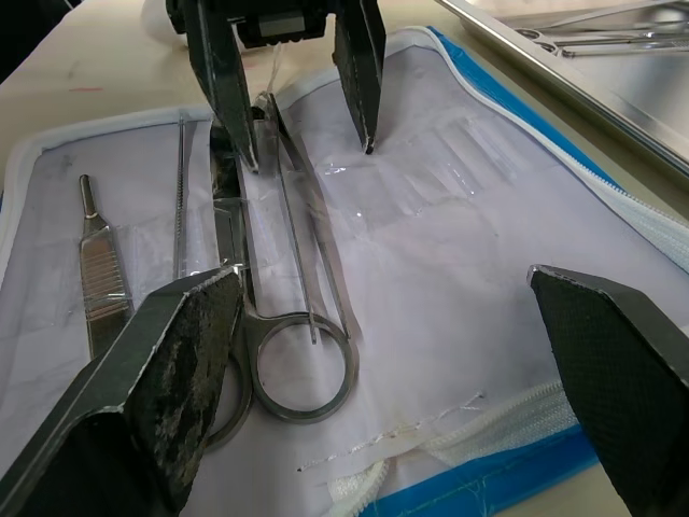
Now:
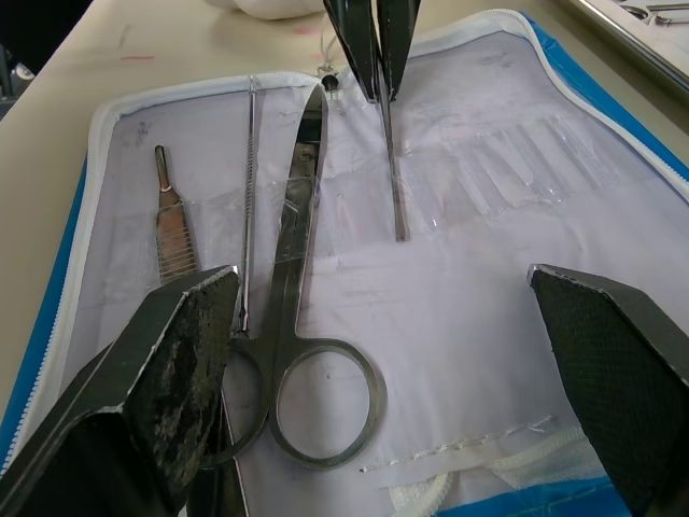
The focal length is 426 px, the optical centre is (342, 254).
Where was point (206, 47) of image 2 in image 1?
[154, 79]
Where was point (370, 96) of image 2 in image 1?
moved
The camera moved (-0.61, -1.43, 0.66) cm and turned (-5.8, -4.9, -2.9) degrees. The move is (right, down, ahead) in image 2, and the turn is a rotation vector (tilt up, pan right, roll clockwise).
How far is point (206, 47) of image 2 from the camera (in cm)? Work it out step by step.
In image 1: (154, 79)
Lens distortion: small
Without the rotation = (154, 79) rotated by (5.8, 4.9, 2.9) degrees = (198, 24)
Disparity in y = 24 - 47 = -23 px
Pixels from centre = 24 - 254 = -230 px
Depth = (focal length * move down - pixels from centre * move ahead) / disparity = (426 * (-1.43) - (-230) * 0.66) / (-23) = (-609.18 - (-151.8)) / (-23) = -457.38 / (-23) = 19.9 cm
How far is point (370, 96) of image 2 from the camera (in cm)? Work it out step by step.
In image 1: it moved, so can't triangulate
Depth by eye ≈ 13.8 cm
